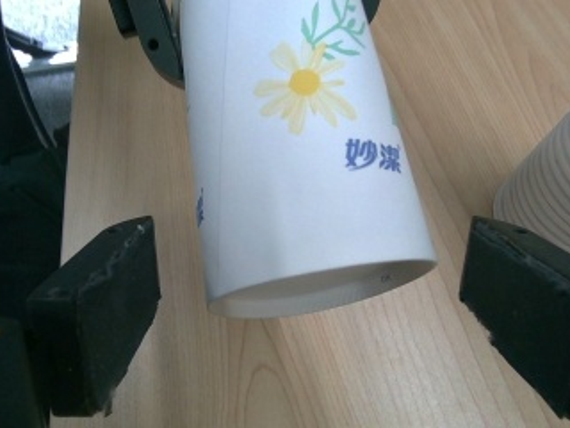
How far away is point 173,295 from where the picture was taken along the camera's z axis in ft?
0.660

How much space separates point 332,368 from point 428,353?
47 millimetres

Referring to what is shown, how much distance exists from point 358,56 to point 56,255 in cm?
27.4

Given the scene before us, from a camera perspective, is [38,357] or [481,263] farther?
[481,263]

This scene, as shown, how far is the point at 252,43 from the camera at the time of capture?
0.088 meters

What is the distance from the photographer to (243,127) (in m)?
0.086

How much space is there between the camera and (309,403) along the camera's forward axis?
0.178 meters

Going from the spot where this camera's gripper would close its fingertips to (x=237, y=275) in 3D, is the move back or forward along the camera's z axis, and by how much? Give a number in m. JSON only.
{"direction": "back", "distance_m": 0.030}

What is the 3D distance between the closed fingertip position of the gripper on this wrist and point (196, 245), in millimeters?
117

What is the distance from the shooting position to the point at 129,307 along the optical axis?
3.06 inches

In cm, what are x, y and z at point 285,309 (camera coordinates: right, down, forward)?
(0.0, 2.7, 11.0)

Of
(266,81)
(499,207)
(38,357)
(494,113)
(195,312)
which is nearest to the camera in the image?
(38,357)

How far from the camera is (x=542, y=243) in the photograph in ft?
0.263

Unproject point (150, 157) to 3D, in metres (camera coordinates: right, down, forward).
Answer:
(-0.086, -0.036, 0.244)

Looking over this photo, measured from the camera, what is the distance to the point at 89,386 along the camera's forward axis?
6.5cm

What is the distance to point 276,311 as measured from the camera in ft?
0.363

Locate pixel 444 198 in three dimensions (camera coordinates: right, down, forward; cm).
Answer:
(9.3, -0.9, 23.0)

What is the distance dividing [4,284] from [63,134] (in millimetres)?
175

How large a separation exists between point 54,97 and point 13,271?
1.063 metres

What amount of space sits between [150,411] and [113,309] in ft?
0.427

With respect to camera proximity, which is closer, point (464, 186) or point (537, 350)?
point (537, 350)

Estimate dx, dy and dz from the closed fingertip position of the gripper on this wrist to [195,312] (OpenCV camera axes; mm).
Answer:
(-52, 44, 84)

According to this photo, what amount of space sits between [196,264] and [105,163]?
0.095 m

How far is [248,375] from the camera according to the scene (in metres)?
0.183

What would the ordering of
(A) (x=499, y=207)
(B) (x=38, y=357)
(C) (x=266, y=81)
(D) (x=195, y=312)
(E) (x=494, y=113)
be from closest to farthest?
1. (B) (x=38, y=357)
2. (C) (x=266, y=81)
3. (D) (x=195, y=312)
4. (A) (x=499, y=207)
5. (E) (x=494, y=113)

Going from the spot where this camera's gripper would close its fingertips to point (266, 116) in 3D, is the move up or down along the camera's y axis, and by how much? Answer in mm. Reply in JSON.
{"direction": "up", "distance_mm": 28}

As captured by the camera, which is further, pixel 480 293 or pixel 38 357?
pixel 480 293
